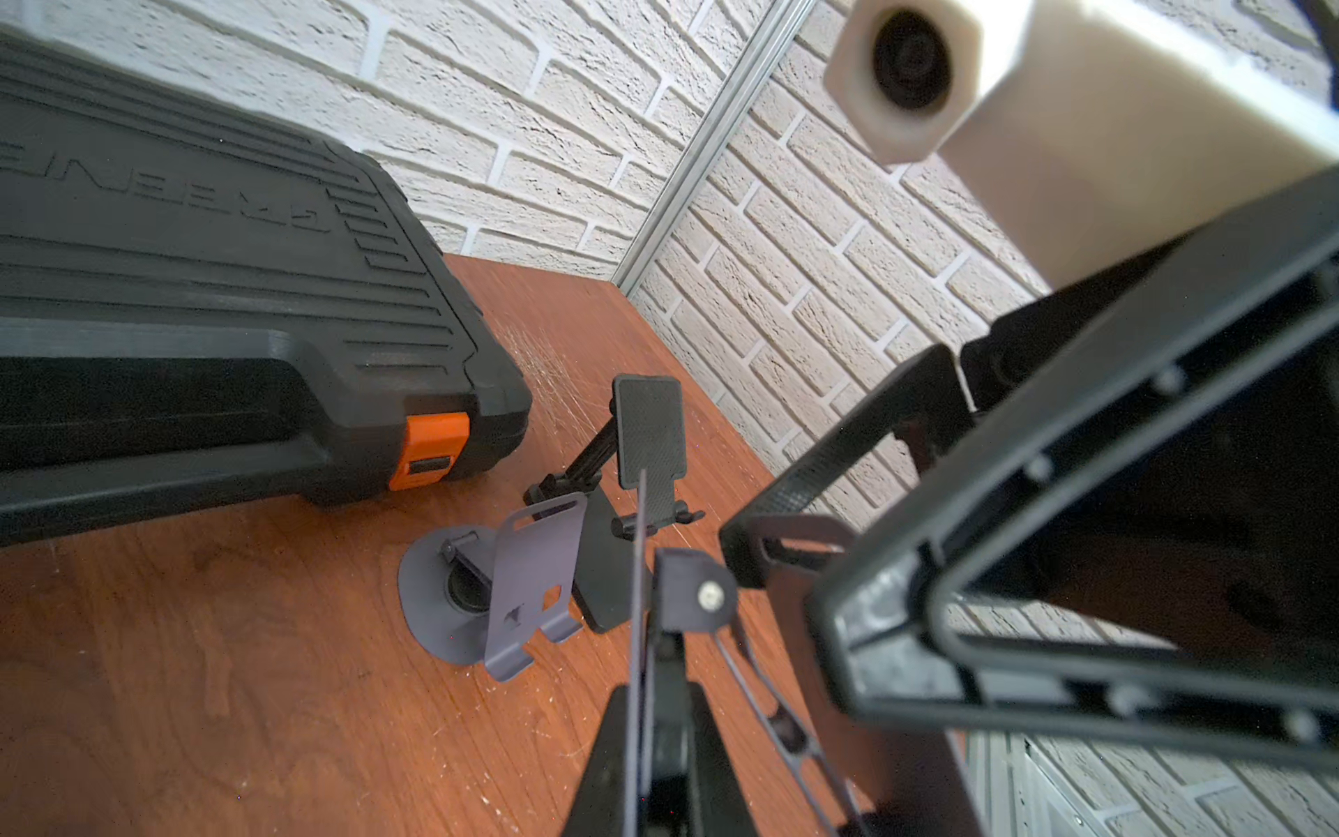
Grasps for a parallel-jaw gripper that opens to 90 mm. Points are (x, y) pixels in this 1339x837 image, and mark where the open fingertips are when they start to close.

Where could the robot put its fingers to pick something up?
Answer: [[447, 547], [596, 541]]

